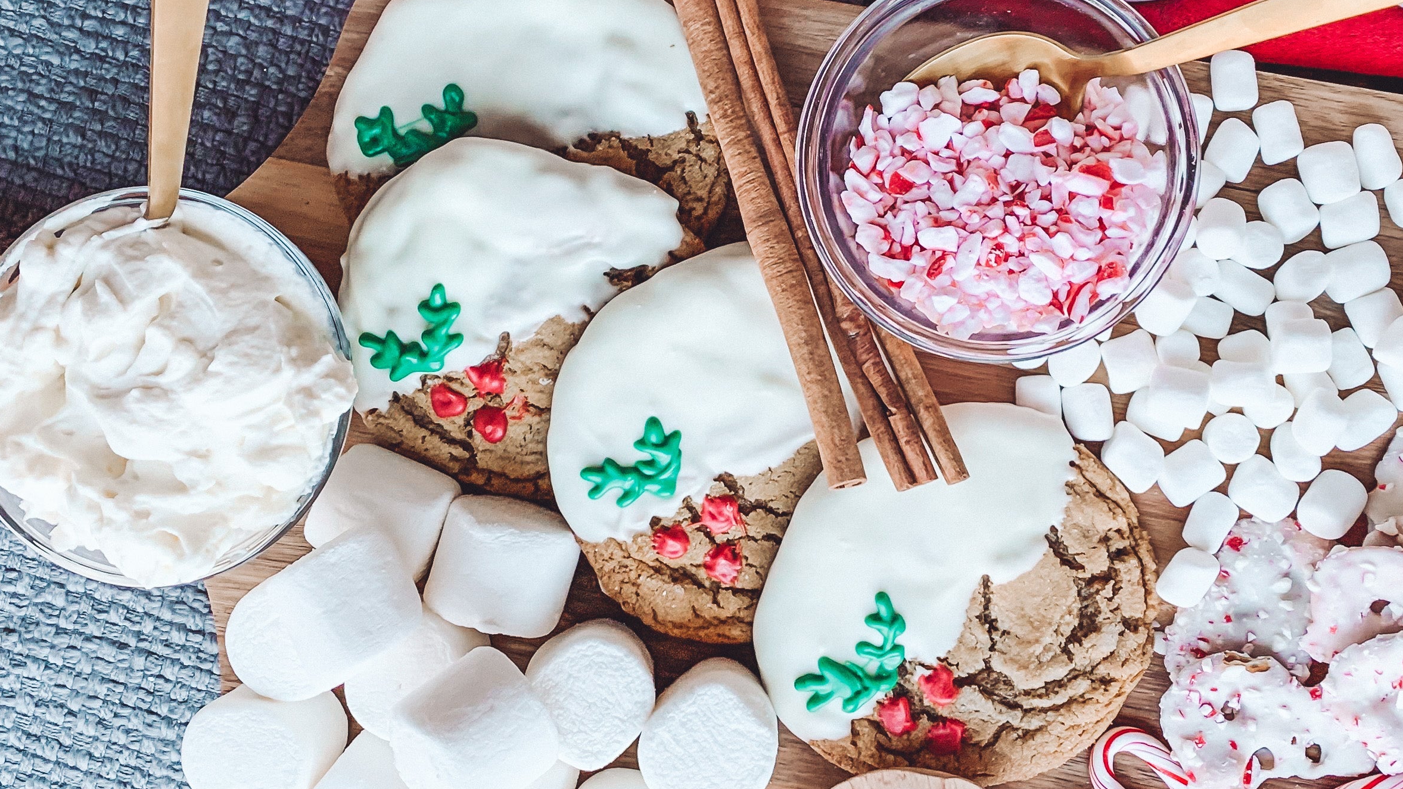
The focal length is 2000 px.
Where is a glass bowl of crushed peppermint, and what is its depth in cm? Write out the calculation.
Location: (992, 168)
Edges: (819, 68), (1165, 270)
Size in pixels = sqrt((1165 - 819)**2 + (270 - 68)**2) = 401 px
Real size ~ 8.9 cm
Distance from the camera = focal length * real size / size in pixels = 2000 * 8.9 / 401 = 44.4 cm
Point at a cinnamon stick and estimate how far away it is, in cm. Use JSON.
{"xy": [769, 229], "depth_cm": 46.4}
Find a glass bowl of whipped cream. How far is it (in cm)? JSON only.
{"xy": [152, 390], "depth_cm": 42.2}
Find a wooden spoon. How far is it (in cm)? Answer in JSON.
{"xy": [1273, 12], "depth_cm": 39.0}
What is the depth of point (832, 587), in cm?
46.4
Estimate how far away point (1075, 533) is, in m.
0.477
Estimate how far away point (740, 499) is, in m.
0.472
